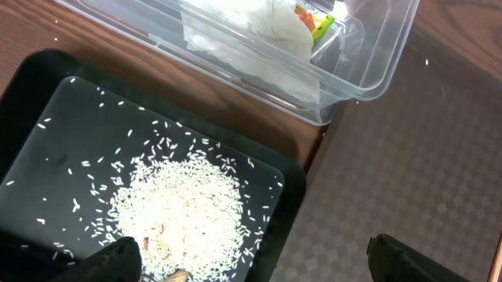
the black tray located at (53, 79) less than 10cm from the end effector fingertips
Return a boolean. False
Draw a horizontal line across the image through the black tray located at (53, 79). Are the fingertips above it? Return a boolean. False
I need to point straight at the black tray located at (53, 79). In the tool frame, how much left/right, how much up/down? Left 19.0cm and up 2.1cm
